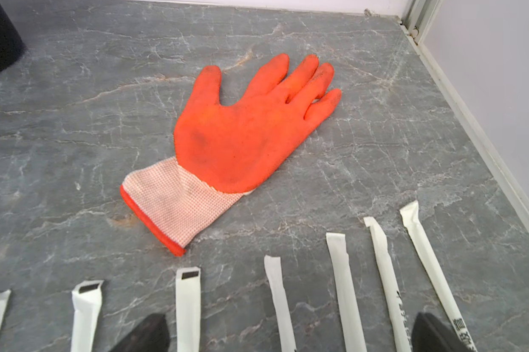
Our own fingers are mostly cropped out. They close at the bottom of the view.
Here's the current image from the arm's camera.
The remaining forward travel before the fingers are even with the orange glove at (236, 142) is 15.4 centimeters.
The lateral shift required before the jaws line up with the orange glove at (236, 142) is 4.3 centimeters to the left.
